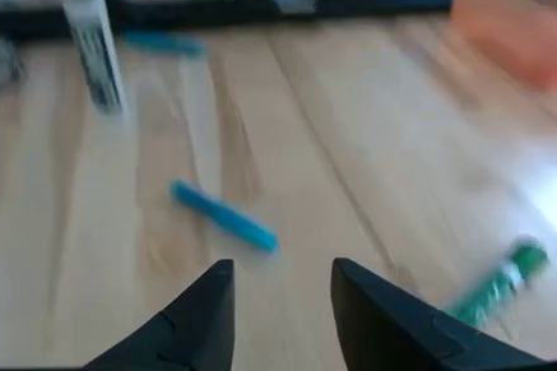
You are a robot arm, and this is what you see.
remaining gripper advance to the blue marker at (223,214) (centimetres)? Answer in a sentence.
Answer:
In the gripper's forward direction, the gap from the tips to the blue marker at (223,214) measures 14.4 centimetres.
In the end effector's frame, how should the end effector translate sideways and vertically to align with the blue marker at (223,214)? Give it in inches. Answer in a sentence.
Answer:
The in-plane displacement from the gripper axis to the blue marker at (223,214) amounts to 1.1 inches to the left and 1.5 inches down.
